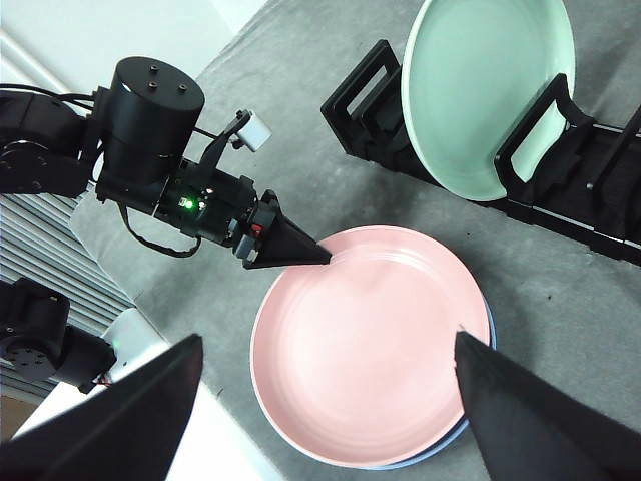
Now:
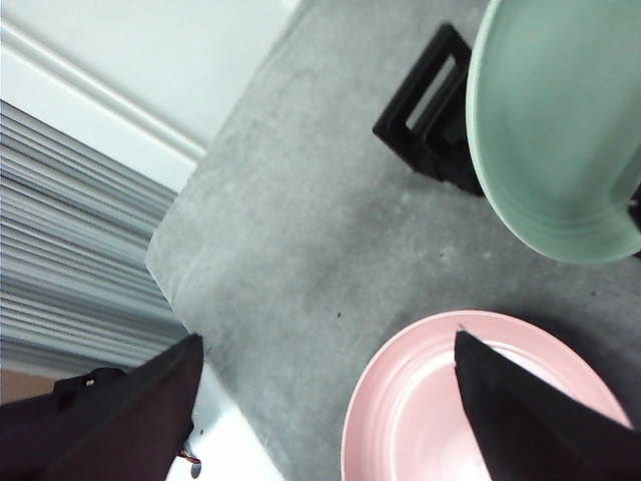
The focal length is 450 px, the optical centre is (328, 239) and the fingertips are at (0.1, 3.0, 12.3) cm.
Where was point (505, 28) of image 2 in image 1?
[430, 27]
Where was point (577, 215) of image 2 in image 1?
[465, 171]
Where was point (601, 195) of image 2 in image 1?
[480, 161]
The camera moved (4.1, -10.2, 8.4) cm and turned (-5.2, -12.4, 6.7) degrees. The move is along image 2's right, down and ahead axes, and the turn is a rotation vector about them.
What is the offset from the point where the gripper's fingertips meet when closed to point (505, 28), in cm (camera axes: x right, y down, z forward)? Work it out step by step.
In image 1: (430, 27)
Lens distortion: small
With the camera's turn undone = (430, 27) rotated by (5.2, 12.4, -6.7) degrees = (516, -62)
Parallax in y = -62 - 28 = -90 px
Pixels from centre = -62 - 239 = -301 px
Depth = (focal length * move down - pixels from centre * move ahead) / parallax = (450 * (-10.2) - (-301) * 8.4) / (-90) = (-4590 - (-2528.4)) / (-90) = -2061.6 / (-90) = 22.9 cm
Right of the camera ~ 8.9 cm
Down from the camera ~ -10.6 cm
From the fingertips = (right, down, depth) - fingertips = (8.9, -10.6, 22.9) - (0.1, 3.0, 12.3) = (8.8, -13.6, 10.6) cm
Is that point where the fingertips would close? no
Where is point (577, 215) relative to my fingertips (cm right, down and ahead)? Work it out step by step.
In image 1: (465, 171)
Lens distortion: small
With the camera's turn undone = (465, 171) rotated by (5.2, 12.4, -6.7) degrees = (572, 96)
Parallax in y = 96 - 215 = -119 px
Pixels from centre = 96 - 239 = -143 px
Depth = (focal length * move down - pixels from centre * move ahead) / parallax = (450 * (-10.2) - (-143) * 8.4) / (-119) = (-4590 - (-1201.2)) / (-119) = -3388.8 / (-119) = 28.5 cm
Right of the camera ~ 15.6 cm
Down from the camera ~ -1.5 cm
From the fingertips = (right, down, depth) - fingertips = (15.6, -1.5, 28.5) - (0.1, 3.0, 12.3) = (15.5, -4.5, 16.2) cm
Is that point where the fingertips would close? no
